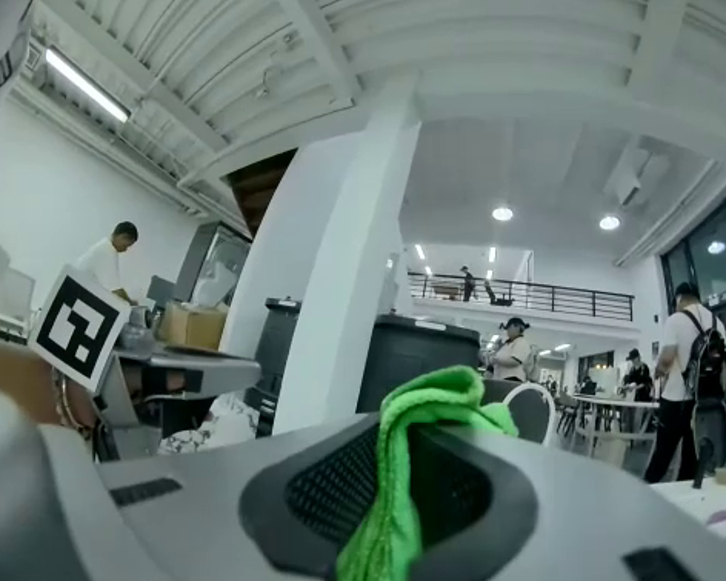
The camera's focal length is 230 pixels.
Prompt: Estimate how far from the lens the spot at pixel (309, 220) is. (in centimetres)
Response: That's 166.3 centimetres.

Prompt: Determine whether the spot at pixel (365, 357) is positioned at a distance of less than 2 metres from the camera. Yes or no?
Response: Yes

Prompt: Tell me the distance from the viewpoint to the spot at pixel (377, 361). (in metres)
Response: Somewhere near 0.994 metres.

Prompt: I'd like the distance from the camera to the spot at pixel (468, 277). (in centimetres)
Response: Around 591.6 centimetres.

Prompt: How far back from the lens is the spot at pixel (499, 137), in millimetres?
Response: 3288 millimetres or so.

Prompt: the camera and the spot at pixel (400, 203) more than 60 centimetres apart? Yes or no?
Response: Yes

